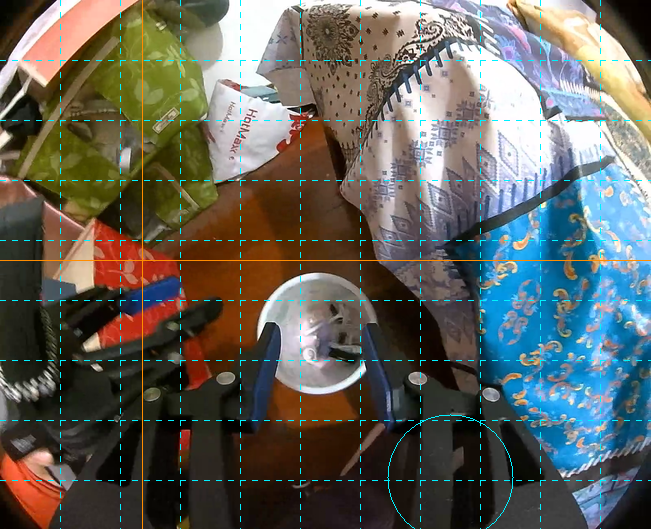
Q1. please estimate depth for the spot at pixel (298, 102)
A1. 15.5in

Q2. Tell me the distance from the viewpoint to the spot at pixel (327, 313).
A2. 21.0in

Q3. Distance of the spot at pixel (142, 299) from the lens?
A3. 6.0in

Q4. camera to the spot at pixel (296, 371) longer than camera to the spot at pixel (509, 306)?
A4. Yes

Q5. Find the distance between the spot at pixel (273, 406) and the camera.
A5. 20.9in

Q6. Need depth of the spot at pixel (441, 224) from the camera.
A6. 6.4in

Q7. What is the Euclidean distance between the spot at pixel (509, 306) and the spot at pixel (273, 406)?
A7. 21.9in

